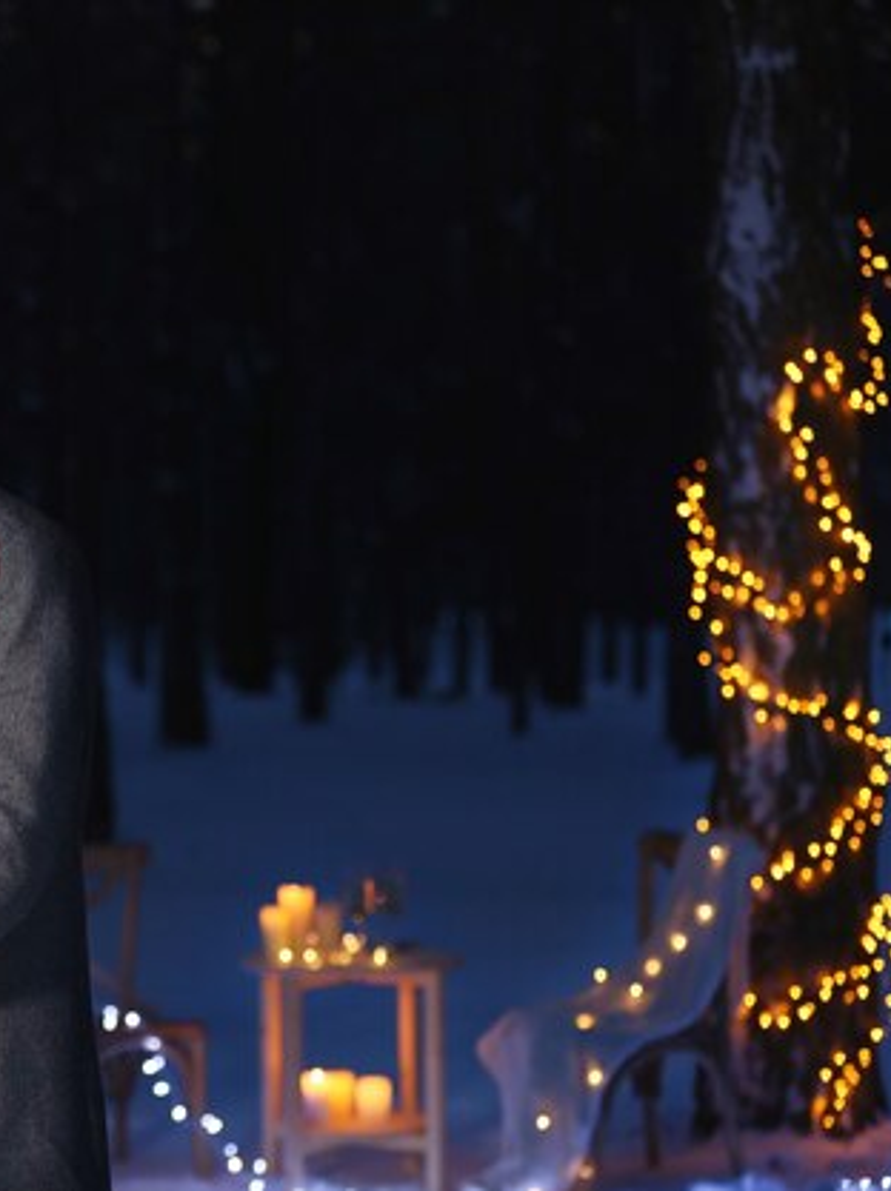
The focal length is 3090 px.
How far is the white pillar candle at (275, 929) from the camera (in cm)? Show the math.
Edge pixels: (269, 903), (282, 962)
True size ~ 17.1 cm
Size in the image = sqrt((282 - 269)**2 + (962 - 903)**2) = 60 px
Distance = focal length * true size / size in the image = 3090 * 17.1 / 60 = 880.7 cm
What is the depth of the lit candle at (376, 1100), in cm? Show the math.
Edge pixels: (373, 1074), (373, 1126)
True size ~ 14.7 cm
Size in the image = 1126 - 1074 = 52 px
Distance = focal length * true size / size in the image = 3090 * 14.7 / 52 = 873.5 cm
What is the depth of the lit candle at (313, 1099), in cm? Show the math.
Edge pixels: (313, 1067), (313, 1124)
True size ~ 16.0 cm
Size in the image = 1124 - 1067 = 57 px
Distance = focal length * true size / size in the image = 3090 * 16.0 / 57 = 867.4 cm
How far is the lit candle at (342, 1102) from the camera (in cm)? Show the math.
Edge pixels: (341, 1068), (340, 1127)
True size ~ 16.7 cm
Size in the image = sqrt((341 - 340)**2 + (1127 - 1068)**2) = 59 px
Distance = focal length * true size / size in the image = 3090 * 16.7 / 59 = 874.6 cm
